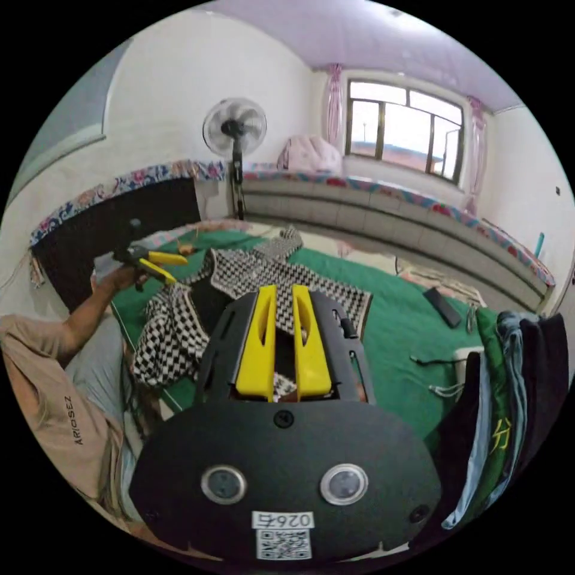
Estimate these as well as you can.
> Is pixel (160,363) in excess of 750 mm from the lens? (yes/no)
no
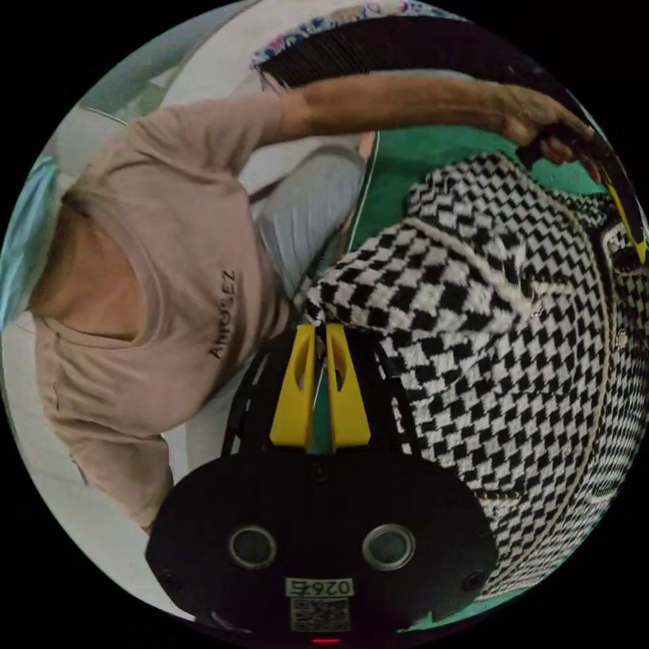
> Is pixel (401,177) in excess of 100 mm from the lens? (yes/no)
yes
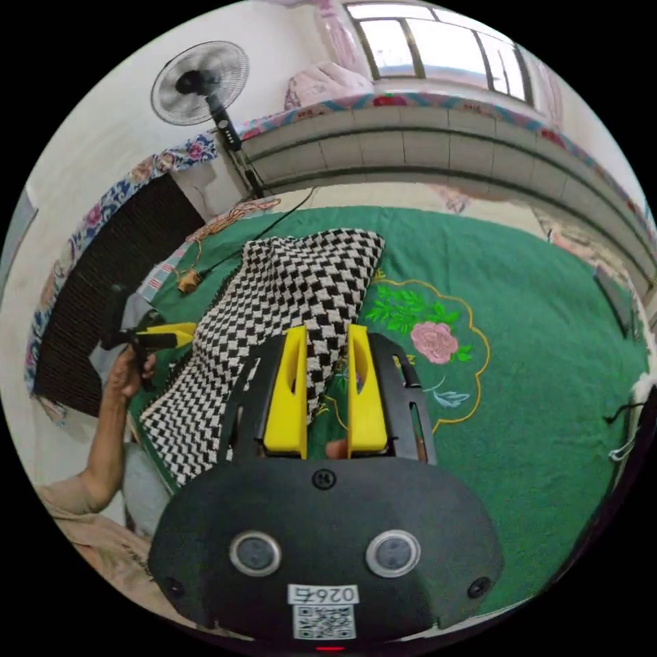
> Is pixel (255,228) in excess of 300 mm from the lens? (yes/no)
yes
